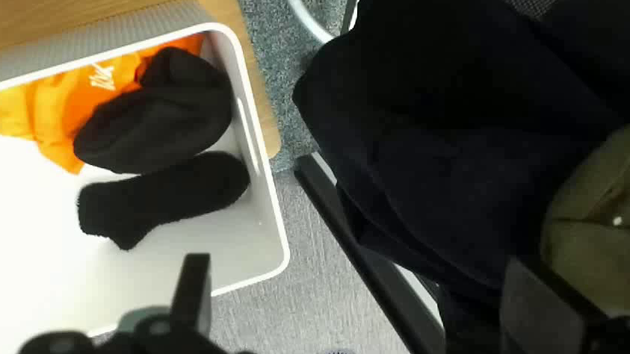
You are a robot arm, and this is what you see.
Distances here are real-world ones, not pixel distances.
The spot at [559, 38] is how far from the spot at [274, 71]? 111.8 cm
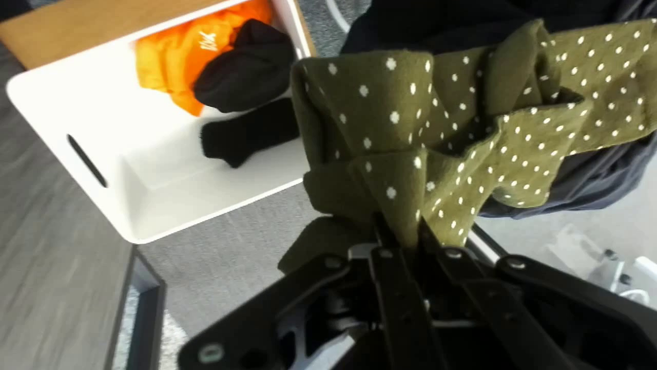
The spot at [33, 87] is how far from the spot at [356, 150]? 54.0 cm
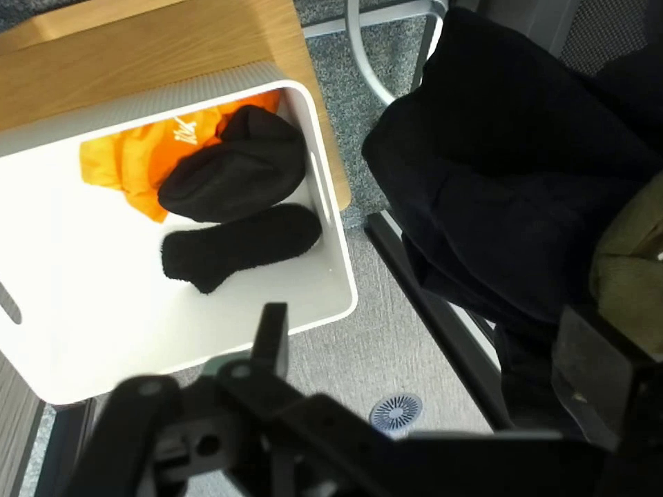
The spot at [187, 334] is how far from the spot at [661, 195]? 54.1 cm
